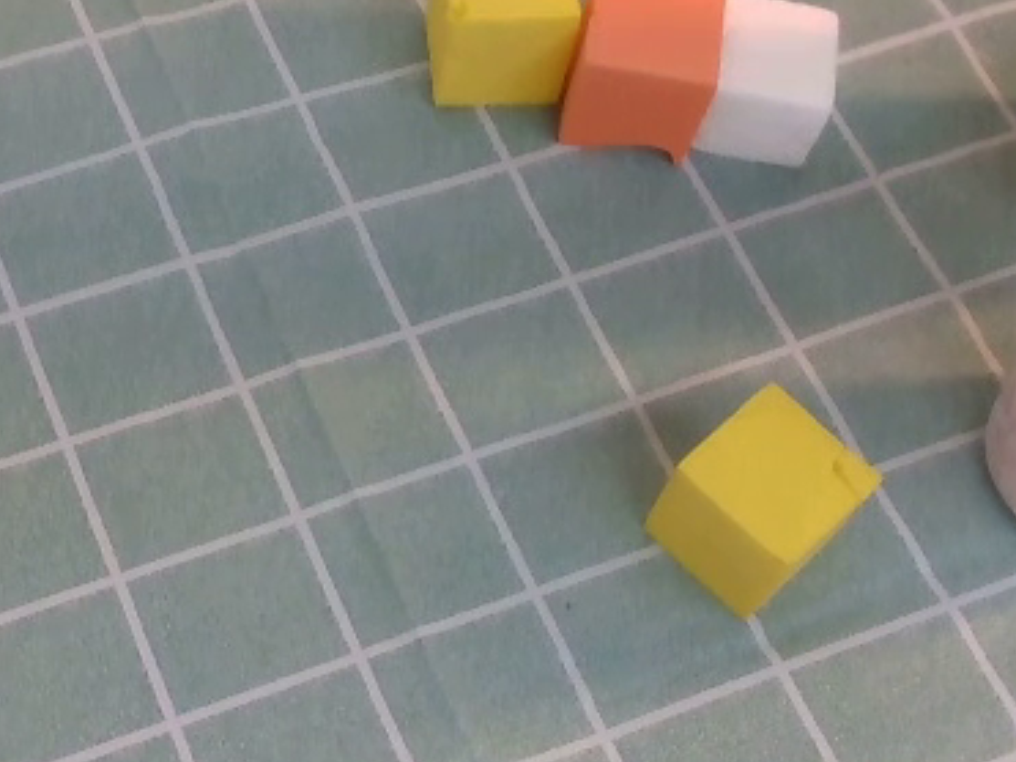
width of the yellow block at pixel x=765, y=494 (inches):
1.9
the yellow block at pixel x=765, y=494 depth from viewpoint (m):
0.387
